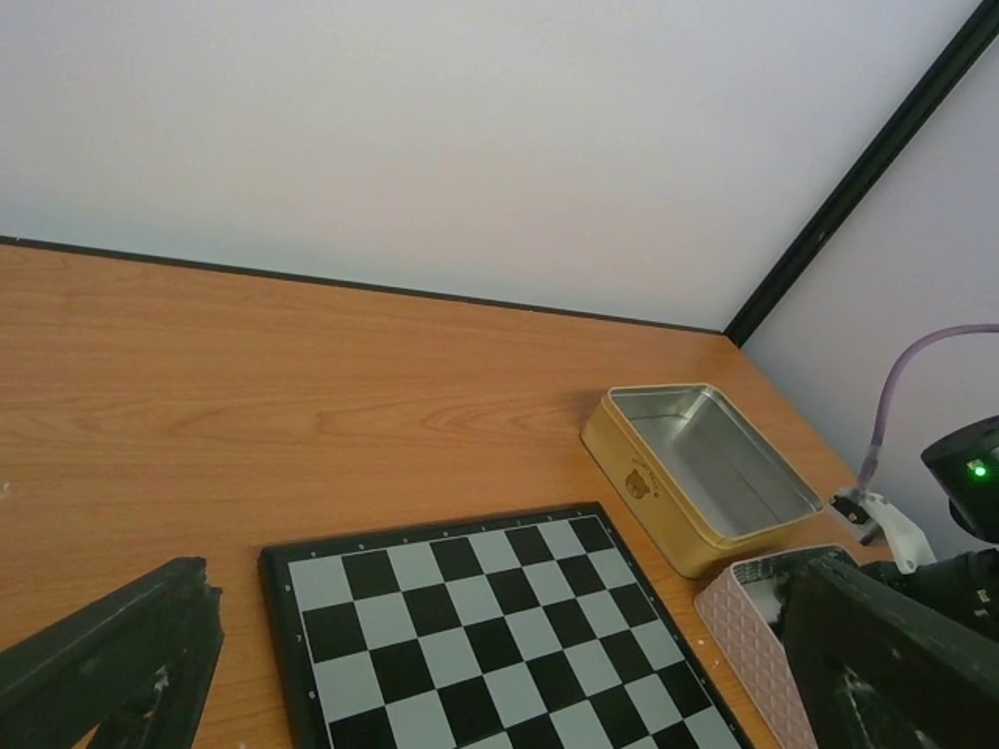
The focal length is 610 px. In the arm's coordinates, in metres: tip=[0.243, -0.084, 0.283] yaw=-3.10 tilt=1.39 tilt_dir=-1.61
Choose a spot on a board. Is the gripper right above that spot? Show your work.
Board: at (501, 632)
Spot straight below the gripper: below the picture
Error right in the picture ≈ 0.109 m
Error up in the picture ≈ 0.164 m
Picture right, in the arm's axes = (cos(yaw), sin(yaw)) = (cos(-3.10), sin(-3.10)) = (-0.999, -0.042)
Picture up, in the arm's axes = (-sin(yaw), cos(yaw)) = (0.042, -0.999)
Move = error right × picture right + error up × picture up = 0.109 × (-0.999, -0.042) + 0.164 × (0.042, -0.999) = (-0.102, -0.168) m
New position = tip + move = (0.243, -0.084) + (-0.102, -0.168) = (0.141, -0.252) m
Length of the move = √((-0.102)² + (-0.168)²) = 0.197 m
Lined up (within 0.02 m)? 0.197 ≥ 0.02, so no
